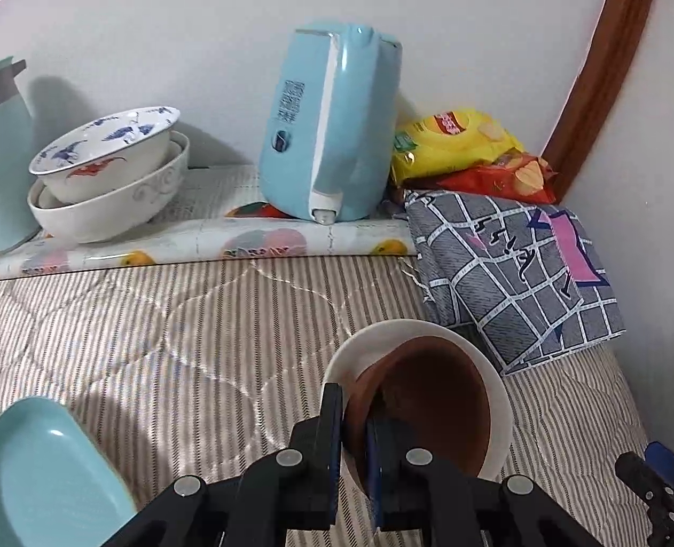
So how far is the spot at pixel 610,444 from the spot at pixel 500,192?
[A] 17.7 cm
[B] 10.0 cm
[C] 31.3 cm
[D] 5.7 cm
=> [C]
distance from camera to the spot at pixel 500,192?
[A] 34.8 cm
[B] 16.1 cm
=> [A]
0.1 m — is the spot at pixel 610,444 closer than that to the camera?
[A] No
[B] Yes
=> [A]
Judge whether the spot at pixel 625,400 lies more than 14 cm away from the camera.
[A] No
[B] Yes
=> [B]
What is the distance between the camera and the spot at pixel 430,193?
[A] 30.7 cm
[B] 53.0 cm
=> [A]
